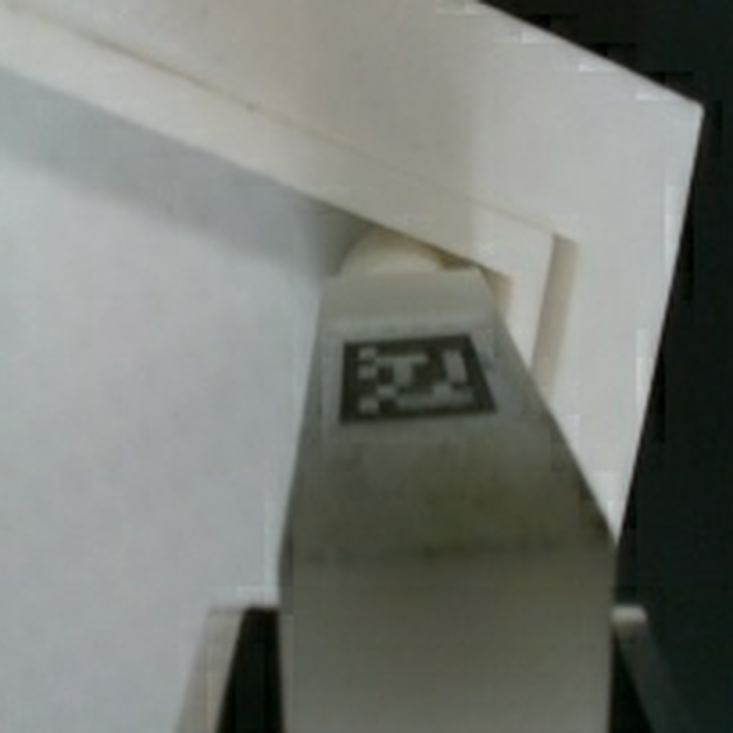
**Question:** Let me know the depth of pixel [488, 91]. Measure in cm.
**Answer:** About 10.5 cm from the camera.

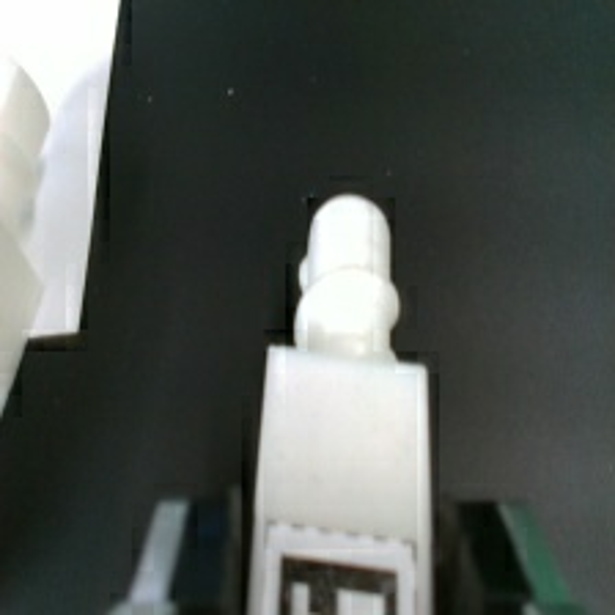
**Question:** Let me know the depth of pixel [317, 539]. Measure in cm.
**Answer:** About 7.3 cm from the camera.

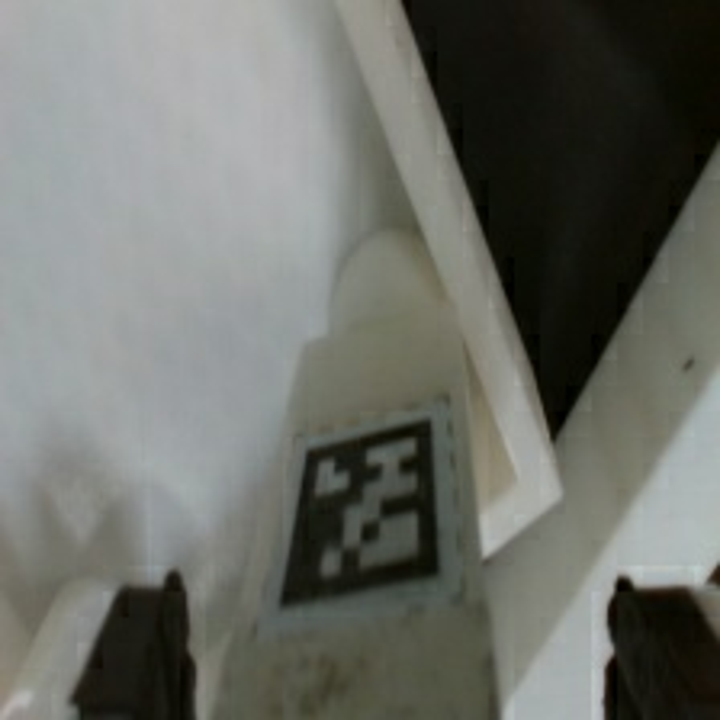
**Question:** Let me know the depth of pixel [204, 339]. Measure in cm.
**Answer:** About 13.5 cm from the camera.

